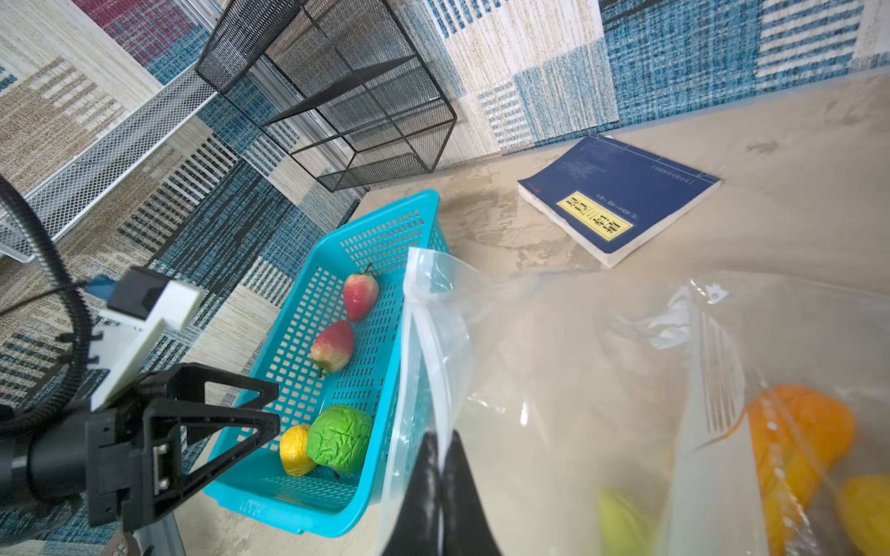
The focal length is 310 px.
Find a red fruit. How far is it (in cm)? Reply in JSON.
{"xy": [335, 342], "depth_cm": 45.3}
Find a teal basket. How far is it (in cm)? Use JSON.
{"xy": [248, 496], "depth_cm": 29.1}
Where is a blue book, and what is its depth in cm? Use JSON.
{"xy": [613, 192], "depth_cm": 36.4}
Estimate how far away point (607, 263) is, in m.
0.325
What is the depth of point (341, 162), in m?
0.793
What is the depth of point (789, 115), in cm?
31.2
